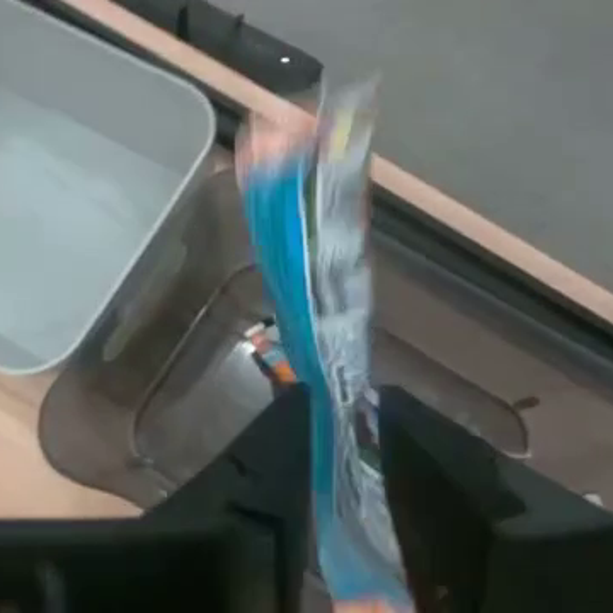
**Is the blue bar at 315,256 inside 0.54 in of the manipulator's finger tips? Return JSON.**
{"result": false}

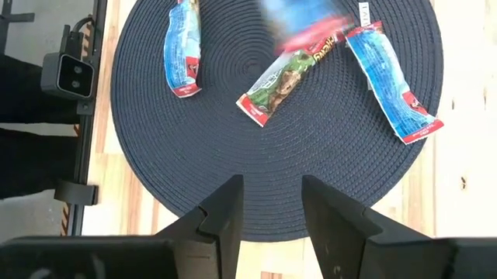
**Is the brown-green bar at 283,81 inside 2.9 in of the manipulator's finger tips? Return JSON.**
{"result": false}

